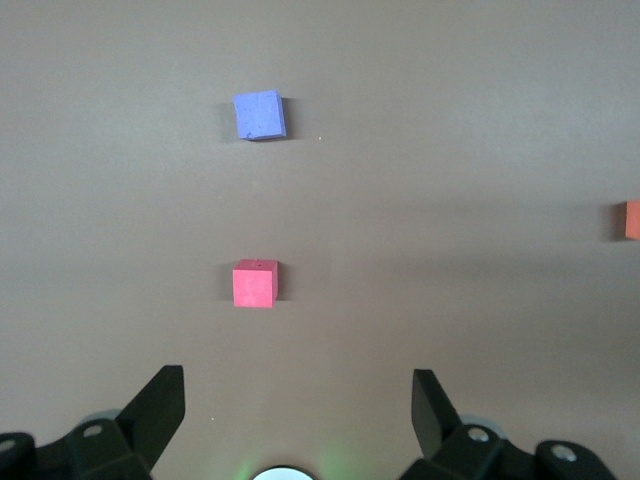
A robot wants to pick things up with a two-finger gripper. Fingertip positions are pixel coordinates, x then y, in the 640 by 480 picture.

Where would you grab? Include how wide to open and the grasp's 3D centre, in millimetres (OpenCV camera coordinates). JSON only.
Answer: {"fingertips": [[253, 255], [260, 308]], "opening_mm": 88, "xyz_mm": [-105, 60, 614]}

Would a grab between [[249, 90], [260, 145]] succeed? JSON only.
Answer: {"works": true}

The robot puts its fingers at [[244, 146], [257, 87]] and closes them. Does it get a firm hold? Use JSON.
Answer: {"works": true}

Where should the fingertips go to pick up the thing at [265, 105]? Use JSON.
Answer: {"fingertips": [[234, 120], [291, 113]]}

